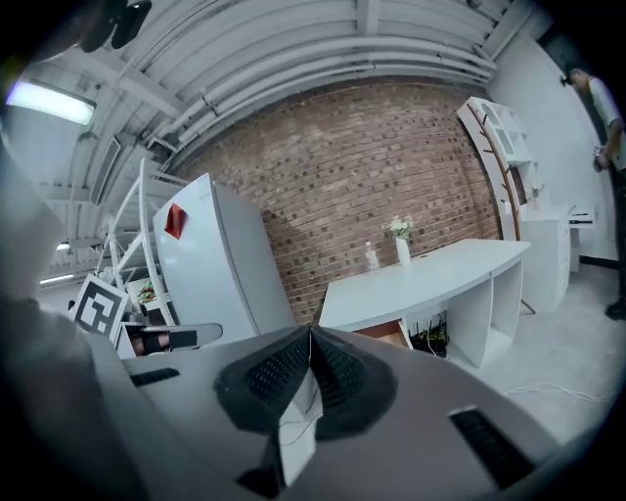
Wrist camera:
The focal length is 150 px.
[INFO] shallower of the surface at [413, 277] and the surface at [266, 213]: surface at [413, 277]
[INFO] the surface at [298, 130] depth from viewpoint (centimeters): 102
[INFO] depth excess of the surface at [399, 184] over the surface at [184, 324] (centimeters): 36
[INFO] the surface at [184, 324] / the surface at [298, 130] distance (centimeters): 156
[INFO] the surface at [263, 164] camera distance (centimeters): 108
